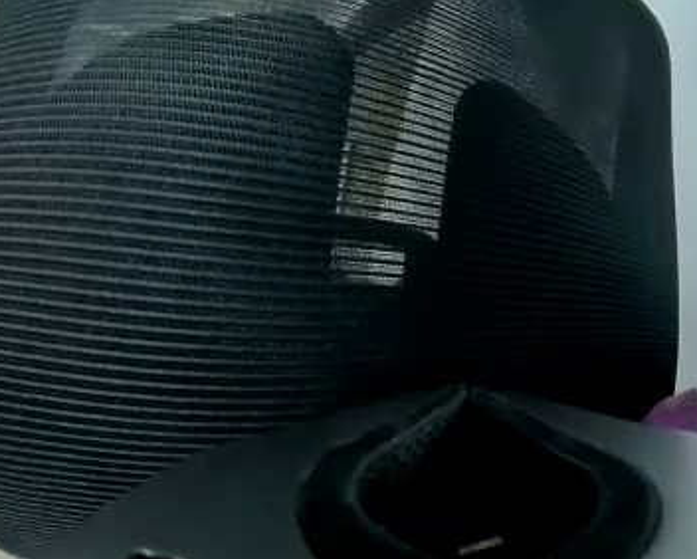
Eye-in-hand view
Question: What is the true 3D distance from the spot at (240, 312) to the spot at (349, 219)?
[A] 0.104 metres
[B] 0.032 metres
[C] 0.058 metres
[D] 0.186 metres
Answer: C

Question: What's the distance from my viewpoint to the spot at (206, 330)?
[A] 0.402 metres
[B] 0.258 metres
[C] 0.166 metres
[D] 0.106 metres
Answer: D

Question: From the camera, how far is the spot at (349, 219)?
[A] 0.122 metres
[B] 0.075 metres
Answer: A

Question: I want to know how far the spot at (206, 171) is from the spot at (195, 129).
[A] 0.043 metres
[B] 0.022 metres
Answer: B

